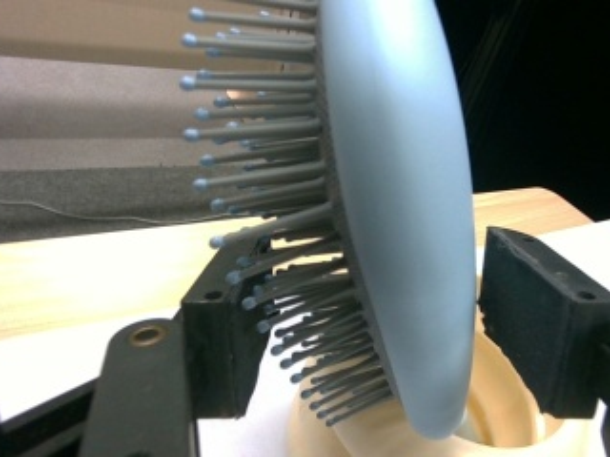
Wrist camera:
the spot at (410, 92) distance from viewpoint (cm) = 6.0
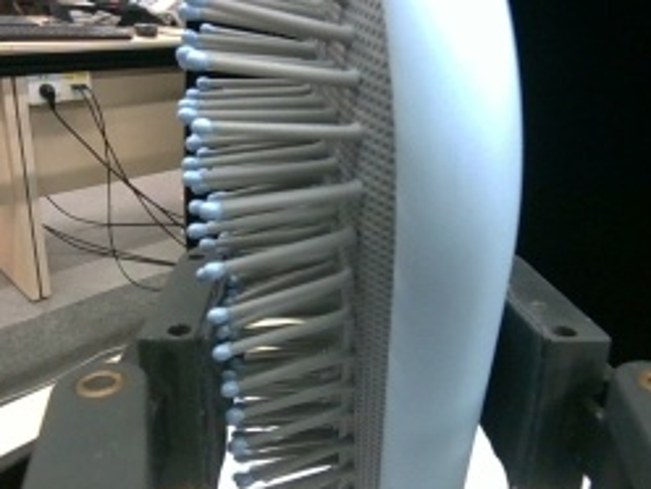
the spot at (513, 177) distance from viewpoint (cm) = 6.7
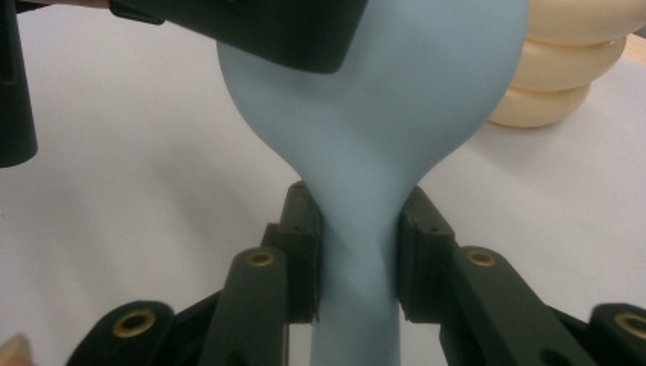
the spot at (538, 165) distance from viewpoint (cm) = 22.7
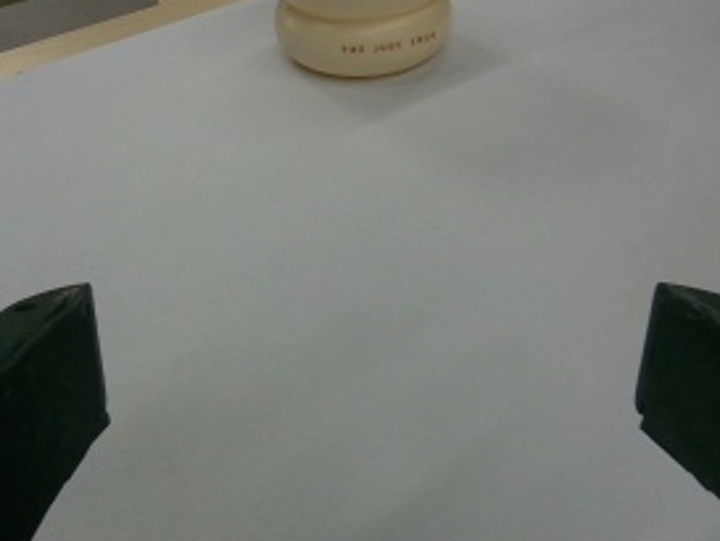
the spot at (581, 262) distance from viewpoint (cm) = 22.4
